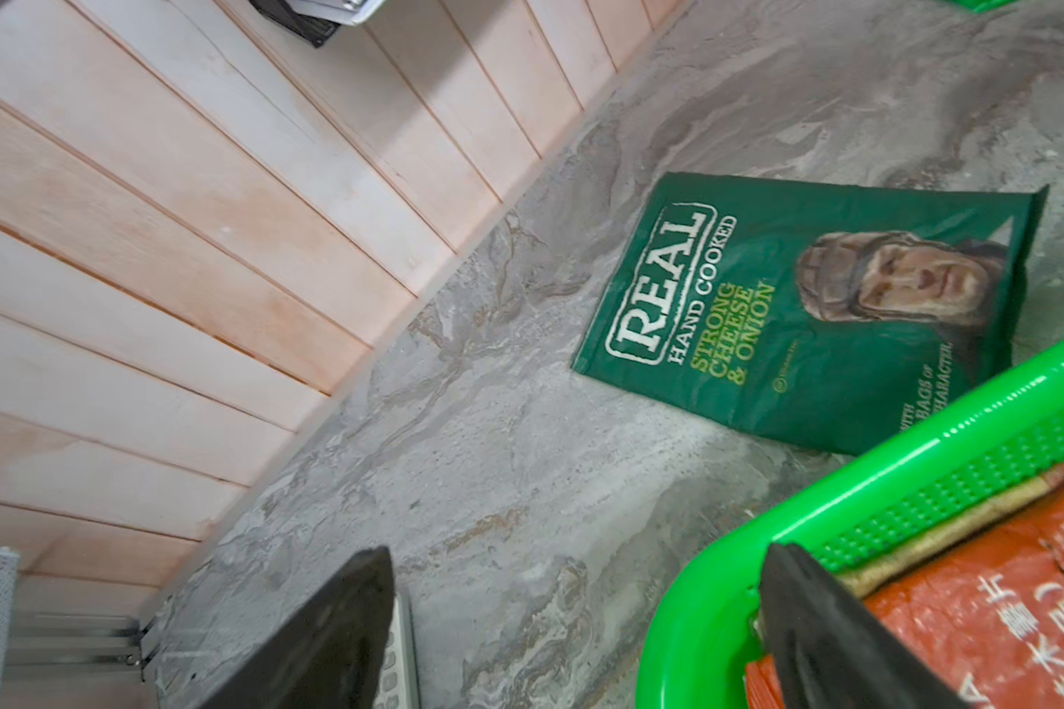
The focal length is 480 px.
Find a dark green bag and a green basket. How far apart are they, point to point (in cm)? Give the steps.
Dark green bag: at (805, 312), depth ≈ 31.7 cm
Green basket: at (895, 505), depth ≈ 19.2 cm
Offset across the image ≈ 7.1 cm
Depth offset = 31.7 - 19.2 = 12.5 cm
Distance = sqrt(offset across the image^2 + depth offset^2) = sqrt(7.1^2 + 12.5^2) = 14.4 cm
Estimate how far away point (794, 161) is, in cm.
38.6
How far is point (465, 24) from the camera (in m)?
0.446
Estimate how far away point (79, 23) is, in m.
0.303
